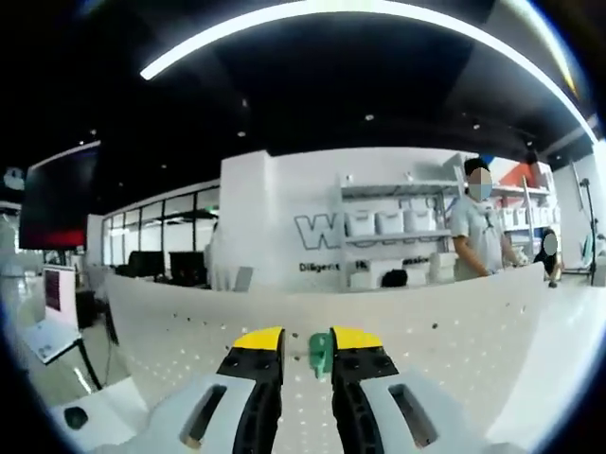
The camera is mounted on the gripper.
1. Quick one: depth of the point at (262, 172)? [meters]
Roughly 2.640m from the viewpoint.
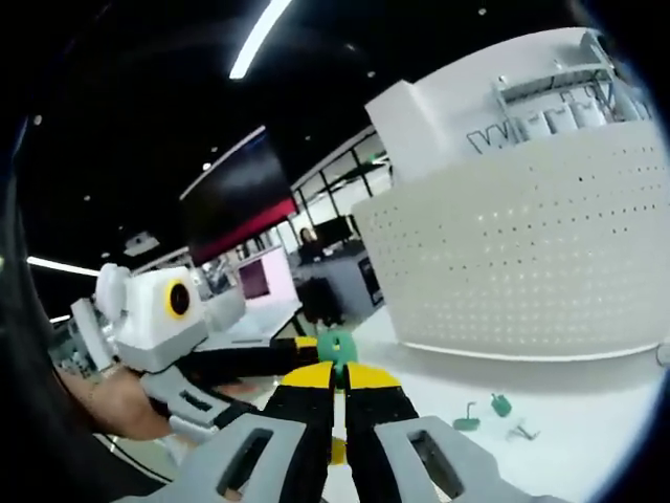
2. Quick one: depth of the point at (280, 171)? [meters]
Roughly 0.641m from the viewpoint.
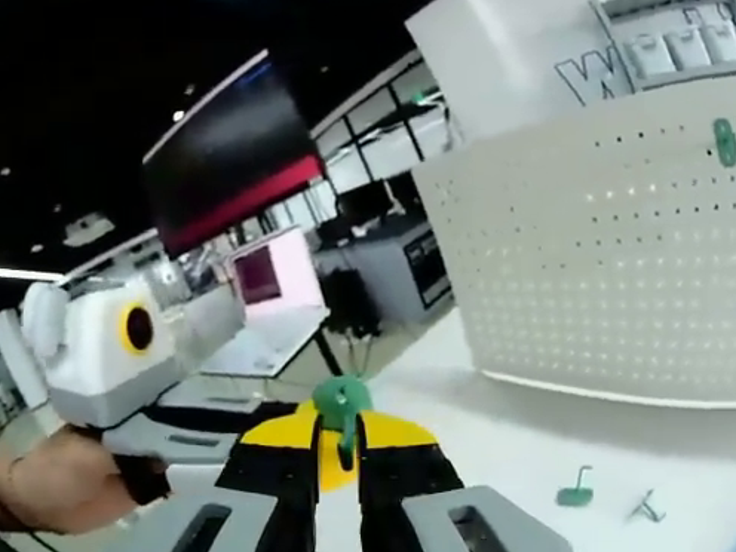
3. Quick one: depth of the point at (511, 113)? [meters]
Roughly 2.146m from the viewpoint.
